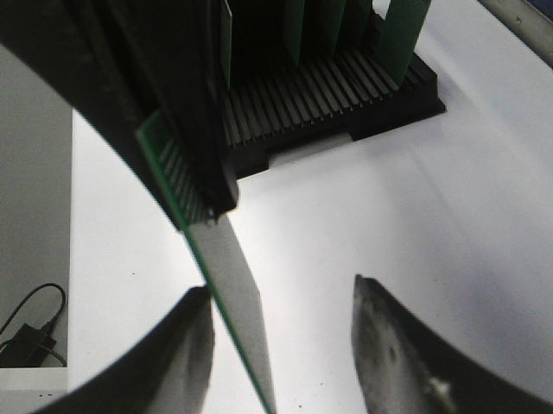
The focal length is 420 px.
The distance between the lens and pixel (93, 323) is 14 inches.
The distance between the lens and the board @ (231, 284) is 4 inches.
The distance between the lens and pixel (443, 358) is 3 inches.
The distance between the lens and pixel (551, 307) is 11 inches.
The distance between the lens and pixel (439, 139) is 15 inches.
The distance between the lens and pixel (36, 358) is 42 inches.
